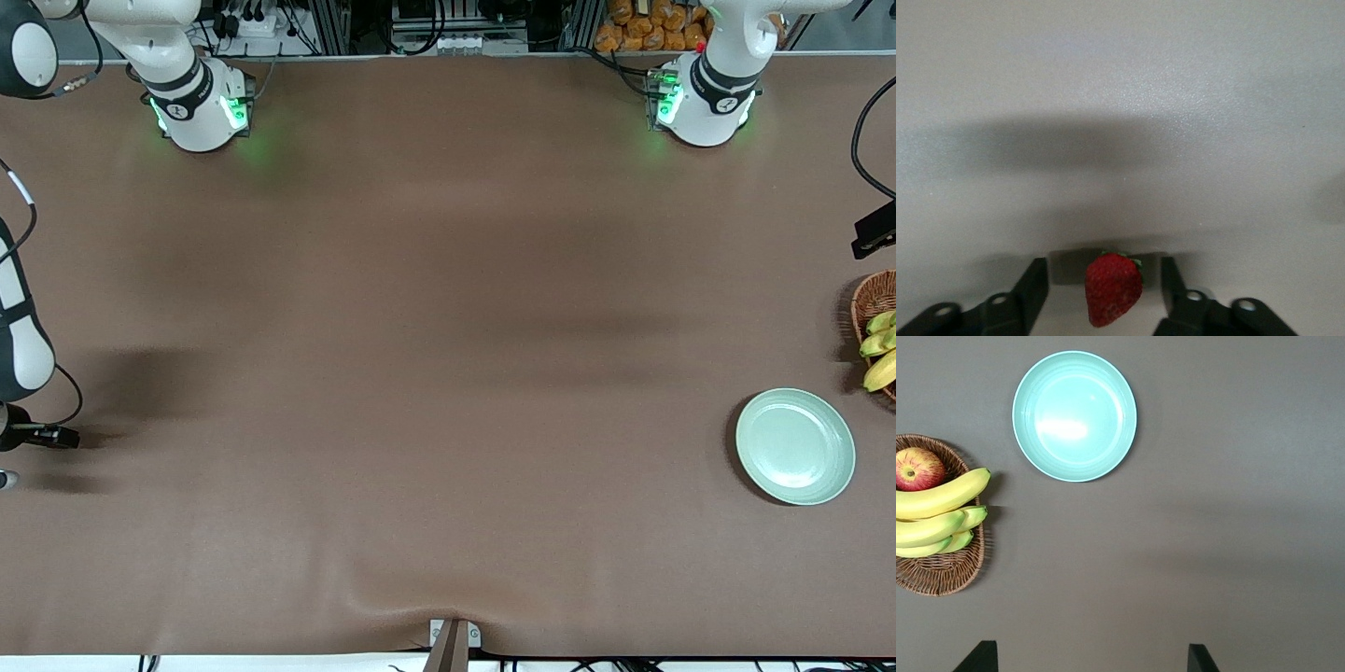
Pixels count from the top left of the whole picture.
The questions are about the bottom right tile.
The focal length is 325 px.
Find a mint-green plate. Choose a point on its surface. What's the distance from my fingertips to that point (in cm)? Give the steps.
Where the fingertips would meet: at (1093, 661), depth ≈ 16.4 cm
Mint-green plate: at (1075, 417), depth ≈ 52.9 cm
Ahead = object depth - fingertip depth = 52.9 - 16.4 = 36.5 cm
Right of the fingertips ≈ -5.2 cm
Down from the fingertips ≈ -26.3 cm
Straight-line distance = √(ahead² + right² + down²) = √(36.5² + (-5.2)² + (-26.3)²) = 45.3 cm
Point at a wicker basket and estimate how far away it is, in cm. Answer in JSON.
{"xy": [928, 578], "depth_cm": 58.7}
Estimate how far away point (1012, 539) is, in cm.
58.5
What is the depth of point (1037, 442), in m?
0.53
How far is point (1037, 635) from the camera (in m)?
0.63
